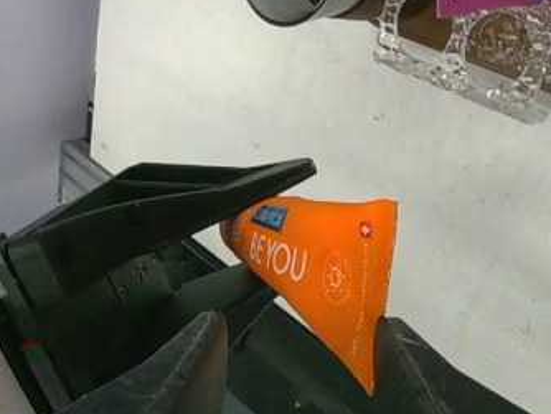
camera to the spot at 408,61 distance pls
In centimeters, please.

roughly 35.8 cm

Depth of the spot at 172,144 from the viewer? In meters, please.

roughly 0.713 m

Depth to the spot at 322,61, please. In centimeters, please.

roughly 53.9 cm

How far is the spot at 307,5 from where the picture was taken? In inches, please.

roughly 16.1 in

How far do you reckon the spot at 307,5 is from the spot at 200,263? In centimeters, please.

roughly 36.5 cm

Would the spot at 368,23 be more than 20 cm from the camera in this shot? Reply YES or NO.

YES

